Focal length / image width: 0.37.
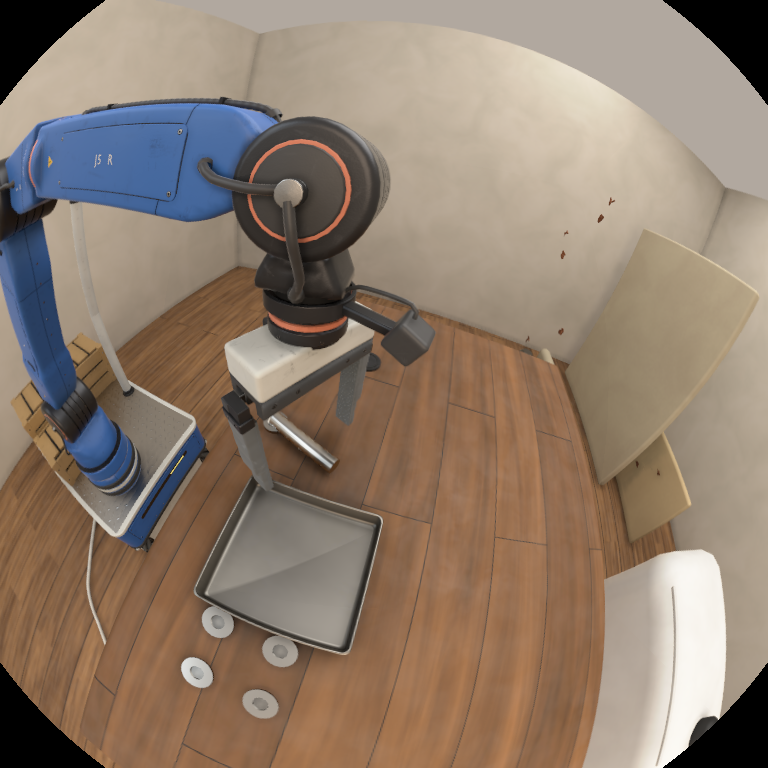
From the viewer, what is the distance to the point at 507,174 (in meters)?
1.464

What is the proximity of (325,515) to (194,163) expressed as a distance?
0.347 m

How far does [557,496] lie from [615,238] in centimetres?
223.7

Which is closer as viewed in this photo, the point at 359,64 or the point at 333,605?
the point at 333,605

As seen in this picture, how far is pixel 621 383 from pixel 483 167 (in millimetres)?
1686

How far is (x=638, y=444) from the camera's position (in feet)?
3.541

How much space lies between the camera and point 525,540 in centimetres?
31.7

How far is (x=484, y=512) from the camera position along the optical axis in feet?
1.127

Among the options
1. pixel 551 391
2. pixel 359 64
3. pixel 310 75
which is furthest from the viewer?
pixel 310 75

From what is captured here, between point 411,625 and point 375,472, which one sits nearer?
point 411,625

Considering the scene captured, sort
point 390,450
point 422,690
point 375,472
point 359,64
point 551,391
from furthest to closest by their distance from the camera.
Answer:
point 359,64 > point 551,391 > point 390,450 > point 375,472 > point 422,690

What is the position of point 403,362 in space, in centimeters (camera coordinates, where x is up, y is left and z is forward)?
(1.4, -1.2, 18.0)

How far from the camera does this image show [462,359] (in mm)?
589

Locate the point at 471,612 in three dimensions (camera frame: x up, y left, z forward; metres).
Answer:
(-0.261, -0.100, 0.242)

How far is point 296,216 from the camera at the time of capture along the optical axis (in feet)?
0.398

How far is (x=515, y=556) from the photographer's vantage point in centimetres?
29.9

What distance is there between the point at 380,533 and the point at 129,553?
3.766 ft

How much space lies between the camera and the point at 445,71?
1.044 metres

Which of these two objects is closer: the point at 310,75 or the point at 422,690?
the point at 422,690

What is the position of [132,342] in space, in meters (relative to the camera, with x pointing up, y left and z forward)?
(0.285, 1.730, 1.415)

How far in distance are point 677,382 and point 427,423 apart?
4.791 ft

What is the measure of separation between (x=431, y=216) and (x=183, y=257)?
1920mm

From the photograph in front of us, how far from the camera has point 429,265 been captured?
2072 millimetres
